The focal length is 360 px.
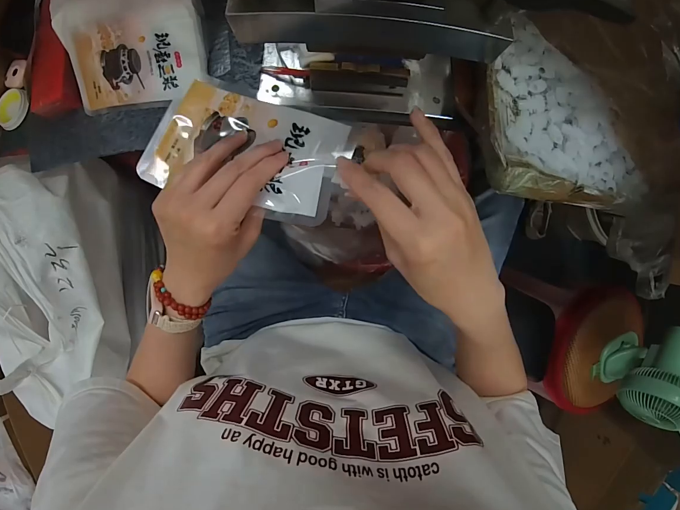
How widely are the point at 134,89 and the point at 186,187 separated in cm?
21.5

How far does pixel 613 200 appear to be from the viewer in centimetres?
31.4

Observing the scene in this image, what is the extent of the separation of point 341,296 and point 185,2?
44.0 centimetres

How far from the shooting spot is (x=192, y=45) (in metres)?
0.31

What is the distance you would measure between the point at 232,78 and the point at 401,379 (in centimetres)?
35.4

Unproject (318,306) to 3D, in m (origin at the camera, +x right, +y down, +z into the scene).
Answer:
(-0.031, 0.076, 0.528)

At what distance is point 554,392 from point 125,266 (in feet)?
3.13

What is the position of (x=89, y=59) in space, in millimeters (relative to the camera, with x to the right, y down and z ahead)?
(-285, -221, 298)

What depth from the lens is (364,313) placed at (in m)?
0.53

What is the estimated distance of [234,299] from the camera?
49.7 centimetres

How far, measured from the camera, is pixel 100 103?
339 mm

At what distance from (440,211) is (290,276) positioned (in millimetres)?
350

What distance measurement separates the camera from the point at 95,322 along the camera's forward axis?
1.330 ft

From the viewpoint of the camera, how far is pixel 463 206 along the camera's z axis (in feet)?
0.69

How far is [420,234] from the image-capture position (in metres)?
0.20

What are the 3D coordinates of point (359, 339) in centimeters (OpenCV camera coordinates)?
(1.9, 8.4, 35.6)

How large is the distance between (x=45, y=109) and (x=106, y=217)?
0.21m

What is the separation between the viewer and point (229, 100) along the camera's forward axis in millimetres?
285
